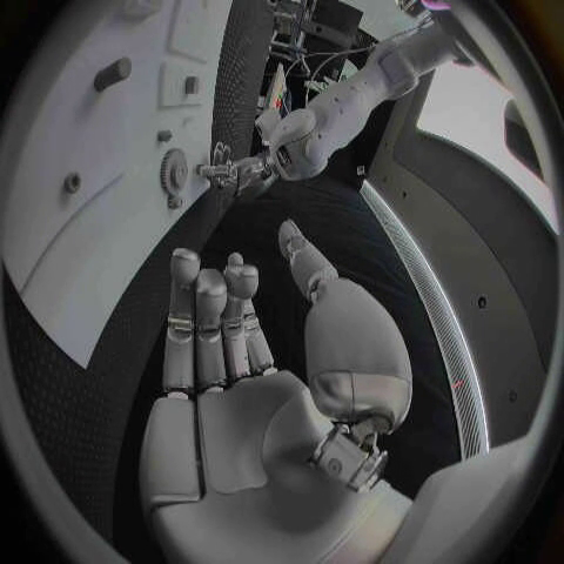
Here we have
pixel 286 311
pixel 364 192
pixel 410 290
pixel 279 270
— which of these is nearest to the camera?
pixel 286 311

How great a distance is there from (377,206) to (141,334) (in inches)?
120.87

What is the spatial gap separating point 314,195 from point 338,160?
3.990 ft

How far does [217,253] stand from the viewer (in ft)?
3.25

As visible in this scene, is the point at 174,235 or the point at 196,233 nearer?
the point at 174,235

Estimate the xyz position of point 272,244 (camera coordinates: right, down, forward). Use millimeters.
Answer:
(-42, -215, 1155)

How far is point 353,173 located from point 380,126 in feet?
2.99

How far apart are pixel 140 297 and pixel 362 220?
2352 millimetres

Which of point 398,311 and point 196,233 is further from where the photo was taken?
point 398,311

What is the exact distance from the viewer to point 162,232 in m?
0.22

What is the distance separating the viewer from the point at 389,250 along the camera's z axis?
1.66m

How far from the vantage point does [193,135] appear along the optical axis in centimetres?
21.9

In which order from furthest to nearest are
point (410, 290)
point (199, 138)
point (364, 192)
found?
point (364, 192), point (410, 290), point (199, 138)

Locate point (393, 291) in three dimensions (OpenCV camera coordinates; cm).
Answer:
(102.6, 7.6, 118.7)

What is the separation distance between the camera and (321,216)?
5.391 feet

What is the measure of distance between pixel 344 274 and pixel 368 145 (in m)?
2.50

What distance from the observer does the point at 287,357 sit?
2.267 ft

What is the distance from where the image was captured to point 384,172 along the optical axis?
6.885 feet

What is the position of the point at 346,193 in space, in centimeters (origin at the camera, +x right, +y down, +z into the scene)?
(122.6, -126.7, 252.1)

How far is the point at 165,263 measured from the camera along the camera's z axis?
10.11 inches

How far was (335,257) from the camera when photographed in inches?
49.18

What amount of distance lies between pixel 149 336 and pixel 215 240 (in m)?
0.90

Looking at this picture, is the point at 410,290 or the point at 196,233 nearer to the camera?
the point at 196,233
